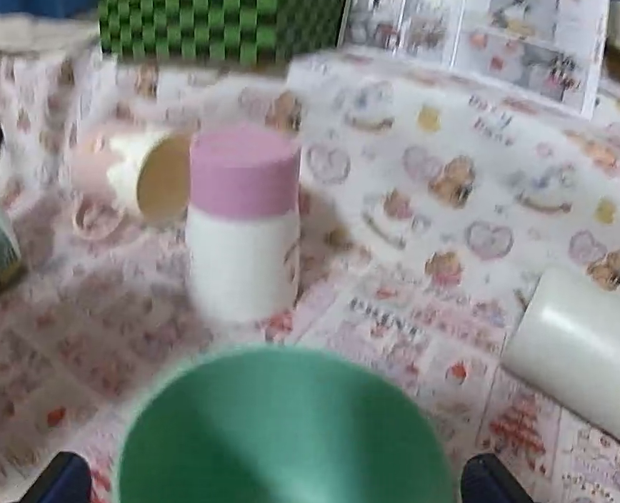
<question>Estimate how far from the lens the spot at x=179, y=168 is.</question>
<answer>about 35.0 centimetres</answer>
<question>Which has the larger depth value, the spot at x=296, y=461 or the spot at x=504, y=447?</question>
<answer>the spot at x=504, y=447</answer>
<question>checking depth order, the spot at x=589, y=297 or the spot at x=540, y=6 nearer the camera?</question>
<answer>the spot at x=589, y=297</answer>
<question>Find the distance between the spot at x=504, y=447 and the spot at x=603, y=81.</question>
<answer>about 30.8 centimetres</answer>
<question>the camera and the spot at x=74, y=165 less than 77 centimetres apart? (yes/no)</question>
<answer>yes</answer>
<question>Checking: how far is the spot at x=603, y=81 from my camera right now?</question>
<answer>about 29.4 centimetres</answer>
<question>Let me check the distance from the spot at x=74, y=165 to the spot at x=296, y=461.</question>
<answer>about 30.9 centimetres</answer>
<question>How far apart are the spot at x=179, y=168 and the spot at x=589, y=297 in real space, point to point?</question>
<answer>about 31.4 centimetres</answer>
